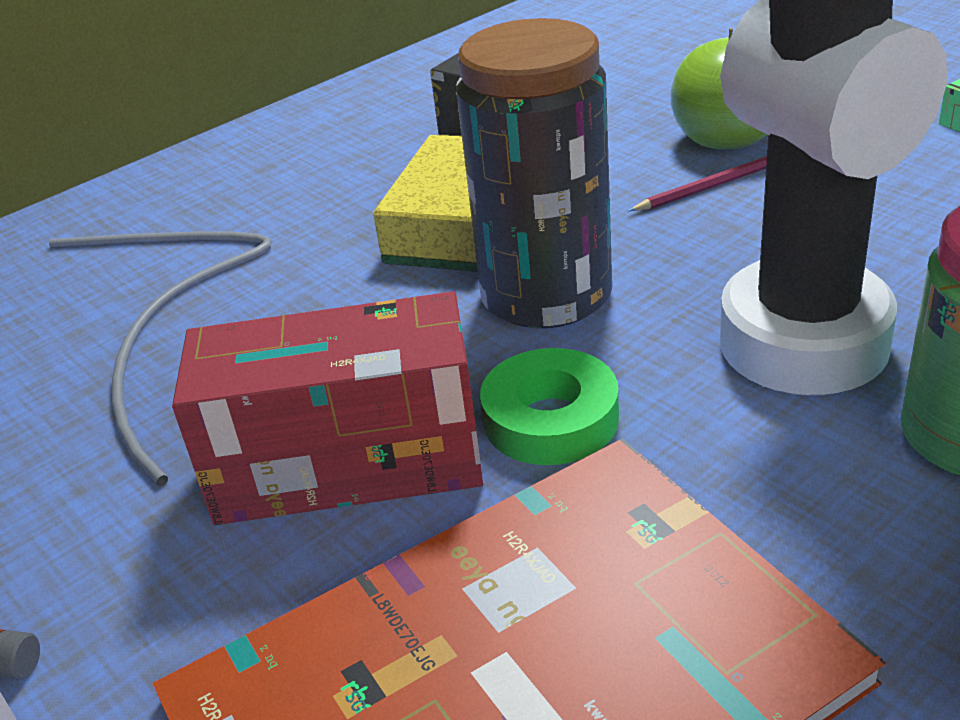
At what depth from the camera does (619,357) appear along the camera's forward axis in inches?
23.18

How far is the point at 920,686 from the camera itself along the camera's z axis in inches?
16.21

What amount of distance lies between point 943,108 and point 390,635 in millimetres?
551

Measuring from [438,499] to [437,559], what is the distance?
52 mm

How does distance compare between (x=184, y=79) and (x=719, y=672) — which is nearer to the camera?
(x=719, y=672)

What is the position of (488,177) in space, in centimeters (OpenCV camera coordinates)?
(0.4, -9.4, 56.3)

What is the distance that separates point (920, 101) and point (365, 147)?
1.473 feet

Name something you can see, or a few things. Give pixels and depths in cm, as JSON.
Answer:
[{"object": "book", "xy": [549, 623], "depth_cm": 43.6}, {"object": "jar", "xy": [537, 169], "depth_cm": 54.9}]

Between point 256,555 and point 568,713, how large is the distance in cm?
17.1

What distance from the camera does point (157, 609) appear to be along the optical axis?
1.572 feet

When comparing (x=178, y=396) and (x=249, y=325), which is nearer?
(x=178, y=396)

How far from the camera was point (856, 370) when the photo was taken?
1.762ft

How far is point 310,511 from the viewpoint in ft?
1.700

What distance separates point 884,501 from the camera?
48.8cm

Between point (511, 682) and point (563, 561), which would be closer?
point (511, 682)

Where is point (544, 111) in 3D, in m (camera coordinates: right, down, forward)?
(0.031, -0.120, 0.531)

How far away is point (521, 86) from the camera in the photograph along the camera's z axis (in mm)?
526

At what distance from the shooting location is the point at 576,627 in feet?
1.419
